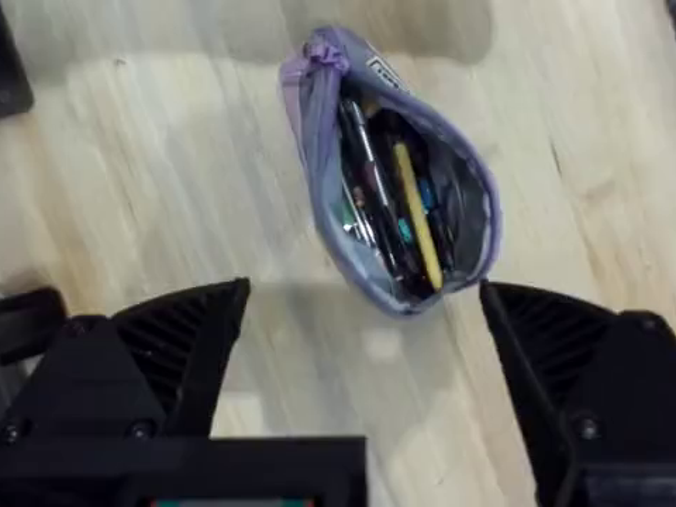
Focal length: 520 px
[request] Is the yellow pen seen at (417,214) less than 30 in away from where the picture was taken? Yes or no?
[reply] yes
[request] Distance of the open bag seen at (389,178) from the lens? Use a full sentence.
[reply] The camera is separated from the open bag seen at (389,178) by 15.0 in.
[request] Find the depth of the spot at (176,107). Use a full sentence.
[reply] The spot at (176,107) lies at roughly 15.7 in from the camera.
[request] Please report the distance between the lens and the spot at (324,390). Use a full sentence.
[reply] The picture puts the spot at (324,390) at a depth of 16.3 in.
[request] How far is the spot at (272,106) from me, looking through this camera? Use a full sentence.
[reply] The picture puts the spot at (272,106) at a depth of 16.0 in.
